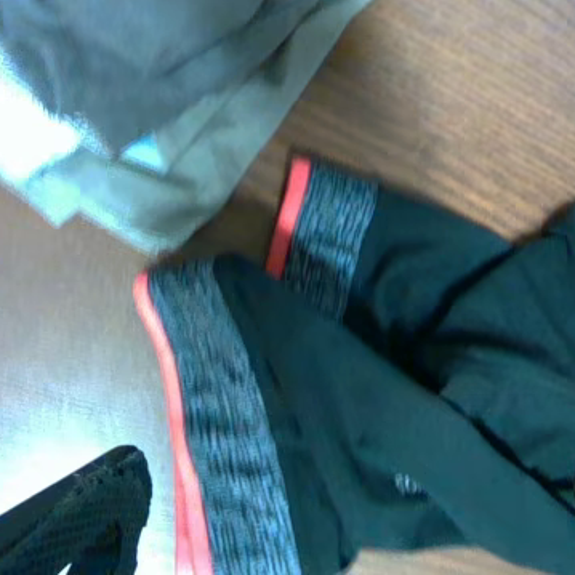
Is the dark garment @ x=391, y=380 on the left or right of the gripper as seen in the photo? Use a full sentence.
To bring the tool in line with the dark garment @ x=391, y=380, nudge it right.
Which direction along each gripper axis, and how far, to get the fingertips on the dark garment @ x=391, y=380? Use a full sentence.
Using the gripper's own axes, the move from the fingertips to the dark garment @ x=391, y=380 is 12 mm right, 64 mm down and 115 mm forward.
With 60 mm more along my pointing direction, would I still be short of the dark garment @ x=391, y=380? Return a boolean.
true
